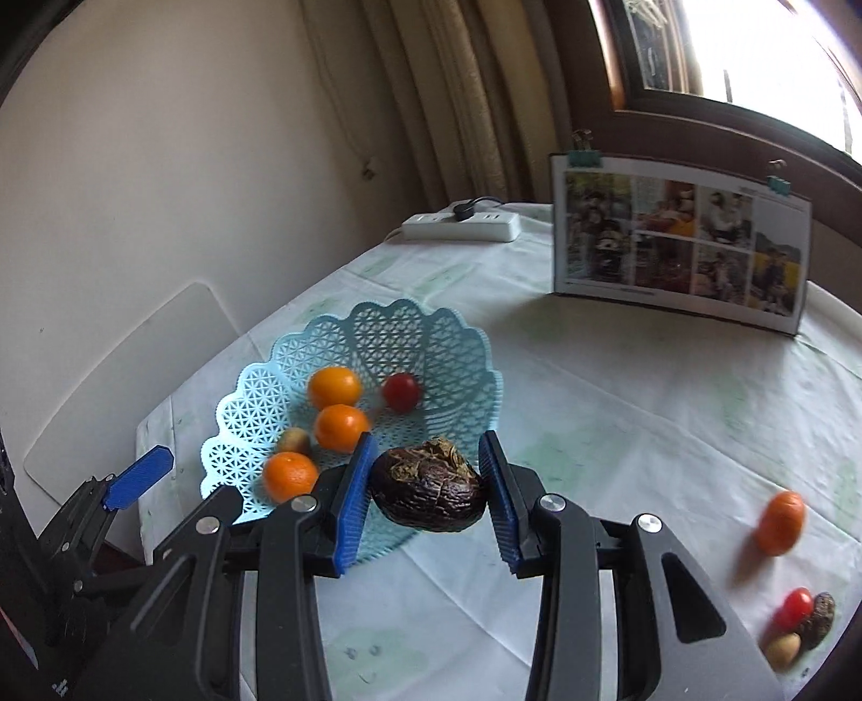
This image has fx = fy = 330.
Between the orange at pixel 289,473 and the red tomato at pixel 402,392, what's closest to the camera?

the orange

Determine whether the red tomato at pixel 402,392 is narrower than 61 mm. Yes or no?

yes

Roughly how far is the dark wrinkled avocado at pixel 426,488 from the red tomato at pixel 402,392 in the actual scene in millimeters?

approximately 148 mm

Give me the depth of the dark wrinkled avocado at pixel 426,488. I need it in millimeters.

approximately 95 mm

